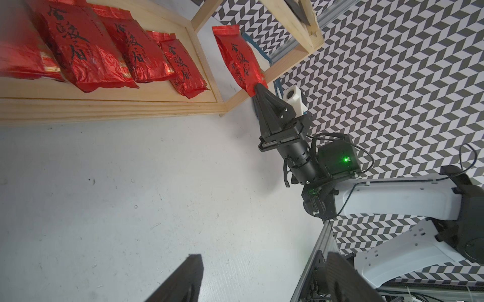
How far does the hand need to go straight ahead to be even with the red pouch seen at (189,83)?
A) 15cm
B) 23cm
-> B
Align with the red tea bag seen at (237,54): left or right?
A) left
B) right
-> A
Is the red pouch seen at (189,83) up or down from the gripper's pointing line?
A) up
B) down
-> A
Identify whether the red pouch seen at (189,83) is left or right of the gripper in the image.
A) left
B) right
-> A
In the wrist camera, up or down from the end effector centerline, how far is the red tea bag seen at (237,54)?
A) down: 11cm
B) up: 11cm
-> B
